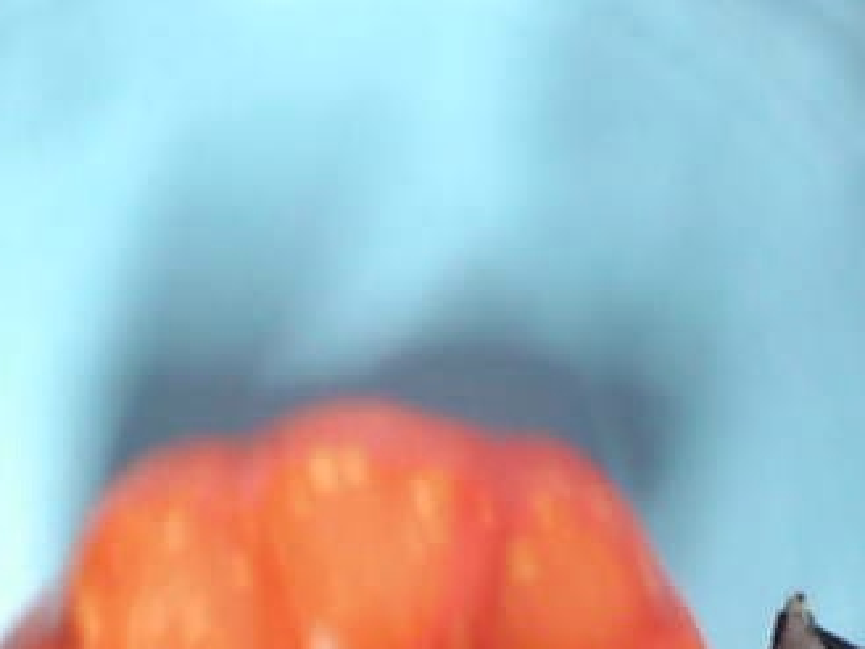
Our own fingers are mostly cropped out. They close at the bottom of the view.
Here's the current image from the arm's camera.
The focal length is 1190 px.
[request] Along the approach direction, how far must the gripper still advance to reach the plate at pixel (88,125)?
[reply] 4.5 cm
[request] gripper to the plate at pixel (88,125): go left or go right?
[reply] Left
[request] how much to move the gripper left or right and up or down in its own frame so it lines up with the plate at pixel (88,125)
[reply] 3.5 cm to the left and 5.1 cm up
